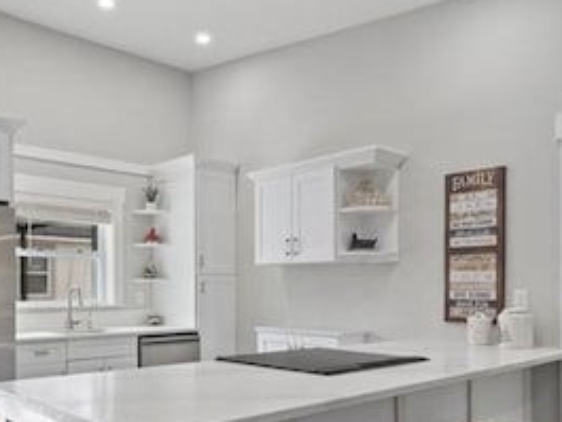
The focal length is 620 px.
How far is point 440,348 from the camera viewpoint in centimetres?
356

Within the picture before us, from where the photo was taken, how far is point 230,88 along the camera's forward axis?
5772 millimetres

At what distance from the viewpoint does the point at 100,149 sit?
5.29m

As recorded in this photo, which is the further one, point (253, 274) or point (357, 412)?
point (253, 274)

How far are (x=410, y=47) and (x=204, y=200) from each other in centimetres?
194

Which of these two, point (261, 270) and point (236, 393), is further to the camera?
point (261, 270)

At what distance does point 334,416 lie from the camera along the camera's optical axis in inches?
88.3

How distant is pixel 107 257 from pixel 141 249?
355 millimetres

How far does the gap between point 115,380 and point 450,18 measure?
3.48 meters

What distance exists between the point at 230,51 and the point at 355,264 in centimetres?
216

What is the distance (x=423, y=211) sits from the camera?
448 centimetres

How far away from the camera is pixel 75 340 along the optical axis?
14.1ft

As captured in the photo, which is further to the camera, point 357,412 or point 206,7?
point 206,7

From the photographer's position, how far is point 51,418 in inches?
63.1

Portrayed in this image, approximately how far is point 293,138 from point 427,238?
1.45m

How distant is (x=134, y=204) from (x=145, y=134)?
64cm

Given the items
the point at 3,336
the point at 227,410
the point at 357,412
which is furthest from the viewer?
the point at 3,336

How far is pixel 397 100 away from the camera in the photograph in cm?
471

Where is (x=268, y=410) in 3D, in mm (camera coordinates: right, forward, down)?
(-38, 1681, 557)

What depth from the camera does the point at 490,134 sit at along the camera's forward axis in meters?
4.25

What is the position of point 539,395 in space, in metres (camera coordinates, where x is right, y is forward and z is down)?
(1.50, 3.72, 1.10)

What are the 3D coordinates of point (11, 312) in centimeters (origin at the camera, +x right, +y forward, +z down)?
(-177, 387, 66)

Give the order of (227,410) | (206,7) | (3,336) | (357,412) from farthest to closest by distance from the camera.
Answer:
(206,7) > (3,336) > (357,412) > (227,410)
